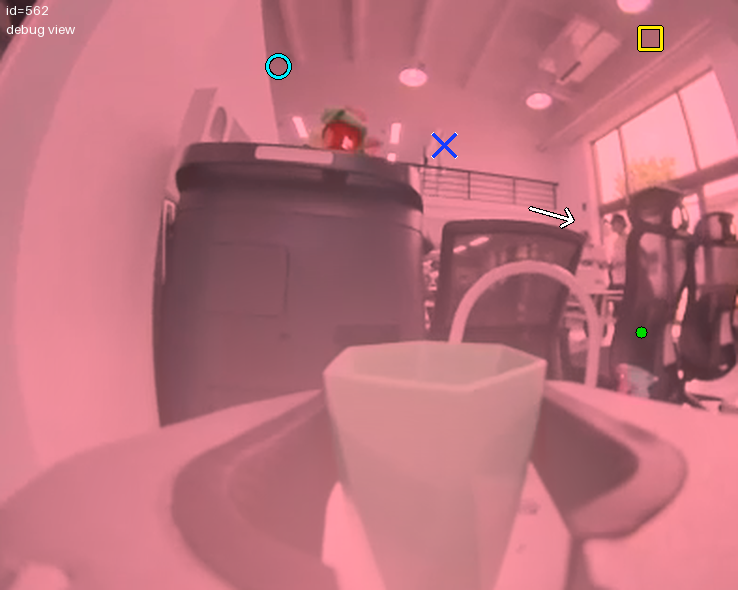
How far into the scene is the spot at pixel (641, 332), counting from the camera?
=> 0.79 m
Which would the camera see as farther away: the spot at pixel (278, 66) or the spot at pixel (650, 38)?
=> the spot at pixel (278, 66)
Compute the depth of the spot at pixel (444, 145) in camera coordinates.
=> 5.87 m
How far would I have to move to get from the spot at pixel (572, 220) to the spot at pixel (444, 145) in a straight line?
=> 3.63 m
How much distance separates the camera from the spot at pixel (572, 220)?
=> 5.49 m
